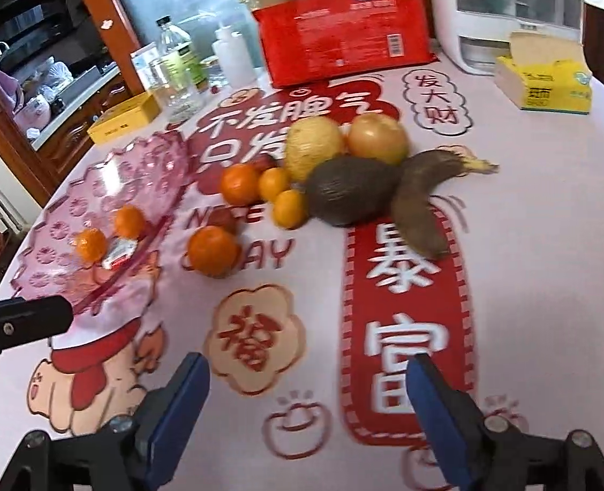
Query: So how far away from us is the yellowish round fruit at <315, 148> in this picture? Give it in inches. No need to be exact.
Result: 11 in
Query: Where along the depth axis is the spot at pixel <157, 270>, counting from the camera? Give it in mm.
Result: 320 mm
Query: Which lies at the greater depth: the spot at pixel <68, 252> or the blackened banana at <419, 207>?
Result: The spot at pixel <68, 252>
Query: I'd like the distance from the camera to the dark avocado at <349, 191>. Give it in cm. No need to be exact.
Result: 26 cm
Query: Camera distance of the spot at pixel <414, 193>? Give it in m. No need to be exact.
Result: 0.26 m
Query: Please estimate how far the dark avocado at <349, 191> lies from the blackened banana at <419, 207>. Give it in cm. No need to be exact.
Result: 6 cm
